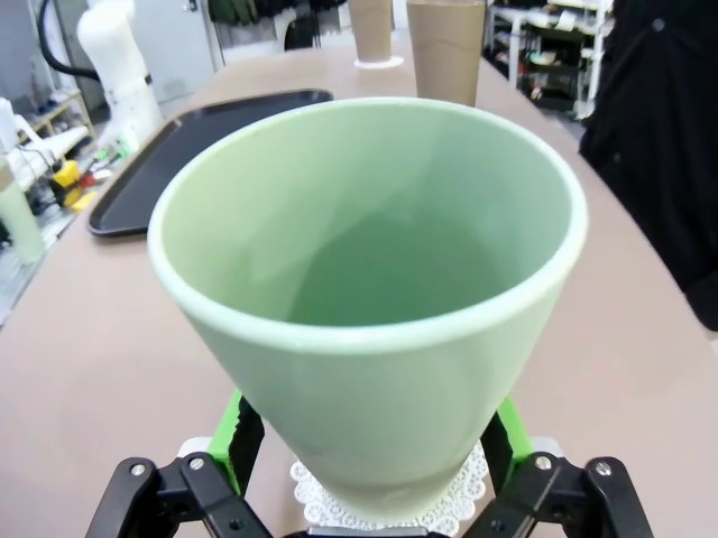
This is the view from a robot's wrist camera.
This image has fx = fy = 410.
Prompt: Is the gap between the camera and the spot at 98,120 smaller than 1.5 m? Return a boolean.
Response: False

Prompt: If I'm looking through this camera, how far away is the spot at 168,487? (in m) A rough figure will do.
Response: 0.09 m

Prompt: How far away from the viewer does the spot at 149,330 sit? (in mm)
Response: 266 mm

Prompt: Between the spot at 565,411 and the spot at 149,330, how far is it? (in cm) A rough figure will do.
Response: 28 cm

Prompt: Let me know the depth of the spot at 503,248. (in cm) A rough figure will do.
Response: 10 cm

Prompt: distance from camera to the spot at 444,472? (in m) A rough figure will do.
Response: 0.10 m

